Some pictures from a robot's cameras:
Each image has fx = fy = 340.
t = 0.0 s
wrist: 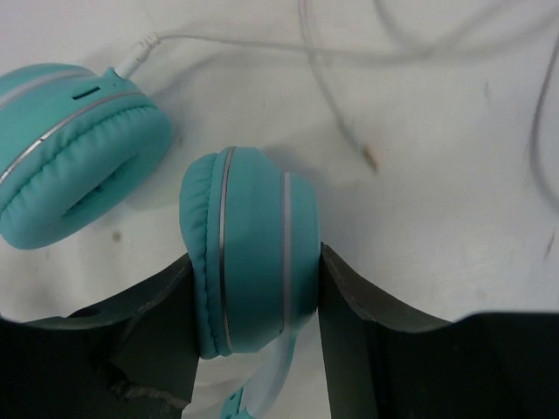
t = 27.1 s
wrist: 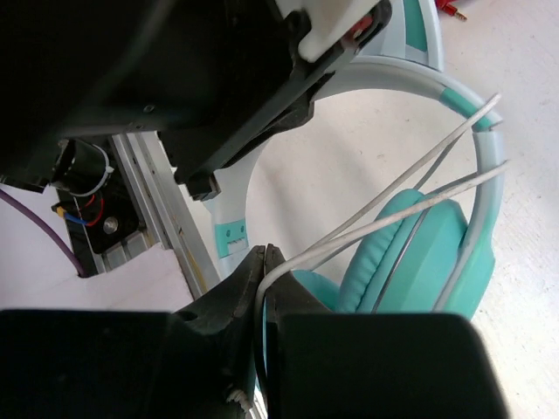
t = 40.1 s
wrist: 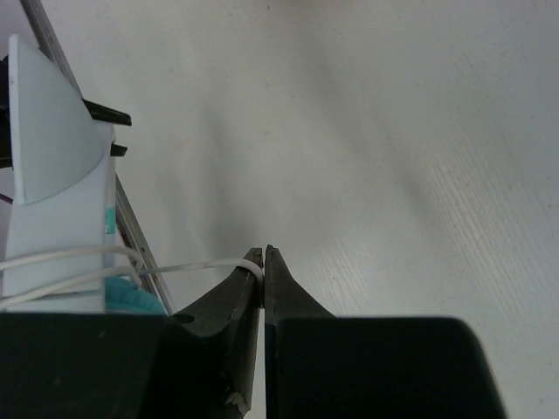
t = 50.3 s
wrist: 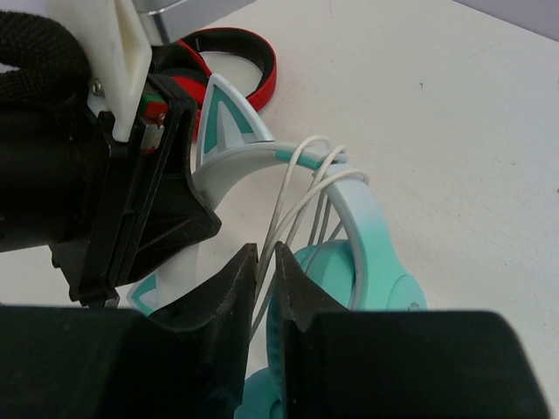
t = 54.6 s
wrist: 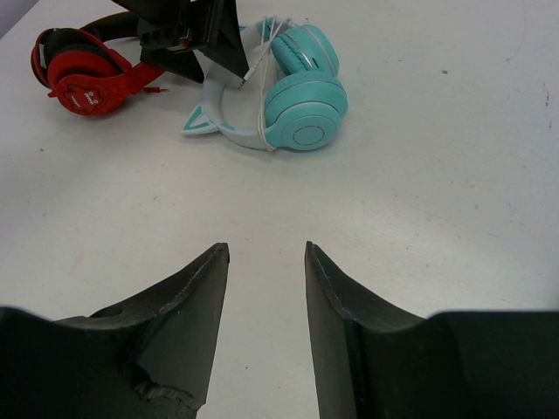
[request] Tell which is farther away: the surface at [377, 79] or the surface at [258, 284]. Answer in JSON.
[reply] {"result": "surface at [377, 79]"}
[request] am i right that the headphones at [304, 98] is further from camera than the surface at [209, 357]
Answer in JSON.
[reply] {"result": true}
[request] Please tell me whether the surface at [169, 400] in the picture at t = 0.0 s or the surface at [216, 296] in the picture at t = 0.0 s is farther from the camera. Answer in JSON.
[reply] {"result": "surface at [216, 296] in the picture at t = 0.0 s"}
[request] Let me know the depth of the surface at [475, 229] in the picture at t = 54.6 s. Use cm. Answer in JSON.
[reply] {"result_cm": 32.5}
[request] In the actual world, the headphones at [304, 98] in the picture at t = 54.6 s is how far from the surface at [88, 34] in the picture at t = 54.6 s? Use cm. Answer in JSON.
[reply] {"result_cm": 31.1}
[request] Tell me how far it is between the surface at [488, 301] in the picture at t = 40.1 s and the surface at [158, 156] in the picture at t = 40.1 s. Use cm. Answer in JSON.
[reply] {"result_cm": 37.7}
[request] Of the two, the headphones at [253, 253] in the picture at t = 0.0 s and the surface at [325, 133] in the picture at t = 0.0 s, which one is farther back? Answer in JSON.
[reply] {"result": "surface at [325, 133] in the picture at t = 0.0 s"}
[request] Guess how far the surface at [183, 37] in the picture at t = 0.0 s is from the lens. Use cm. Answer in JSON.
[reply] {"result_cm": 18.2}
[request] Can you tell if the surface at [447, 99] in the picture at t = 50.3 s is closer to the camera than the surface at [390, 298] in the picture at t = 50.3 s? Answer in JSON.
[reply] {"result": false}
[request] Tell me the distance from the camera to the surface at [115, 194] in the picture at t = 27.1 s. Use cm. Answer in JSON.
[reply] {"result_cm": 40.5}
